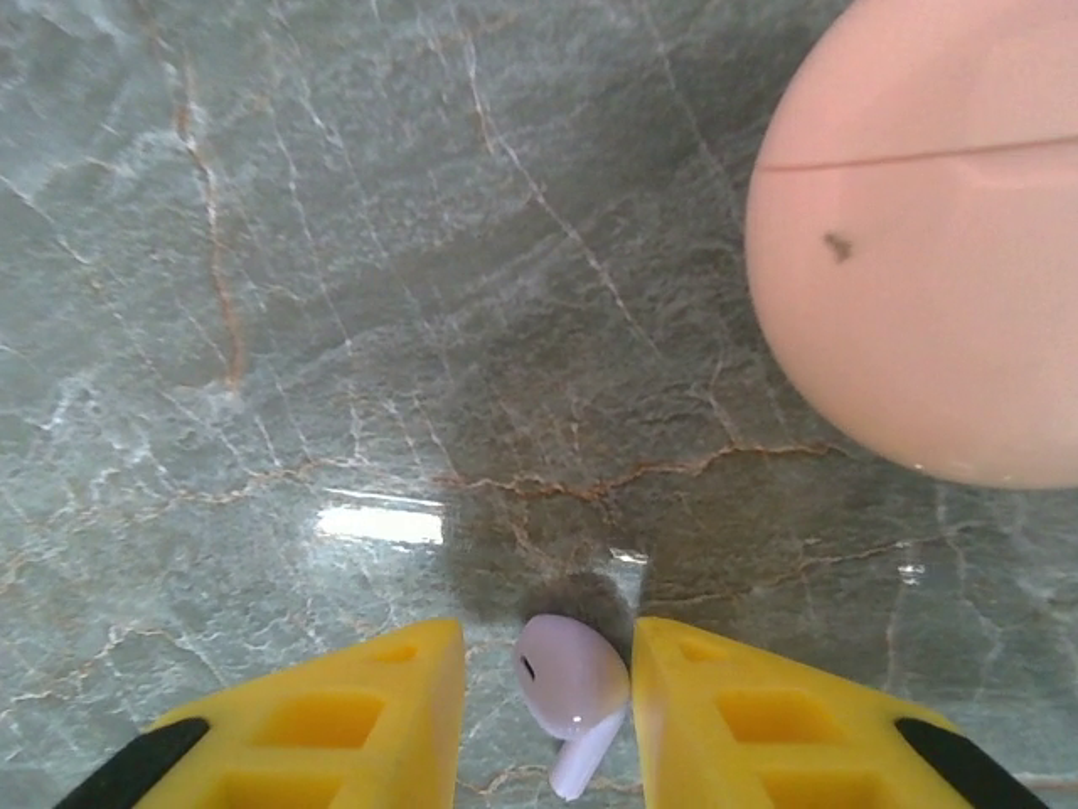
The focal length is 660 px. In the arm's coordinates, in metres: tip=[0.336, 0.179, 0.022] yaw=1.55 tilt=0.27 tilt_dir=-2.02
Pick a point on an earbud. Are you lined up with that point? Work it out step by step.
Earbud: at (570, 673)
Where the gripper would land: (548, 646)
Offset right in the picture ≈ 0.003 m
Offset up in the picture ≈ -0.003 m
Picture right, in the arm's axes = (cos(yaw), sin(yaw)) = (cos(1.55), sin(1.55)) = (0.021, 1.000)
Picture up, in the arm's axes = (-sin(yaw), cos(yaw)) = (-1.000, 0.021)
Move = offset right × picture right + offset up × picture up = 0.003 × (0.021, 1.000) + (-0.003) × (-1.000, 0.021) = (0.003, 0.003) m
Target = tip + move = (0.336, 0.179) + (0.003, 0.003) = (0.339, 0.182) m
Length of the move = √(0.003² + 0.003²) = 0.004 m
Lined up (within 0.02 m)? 0.004 < 0.02, so yes
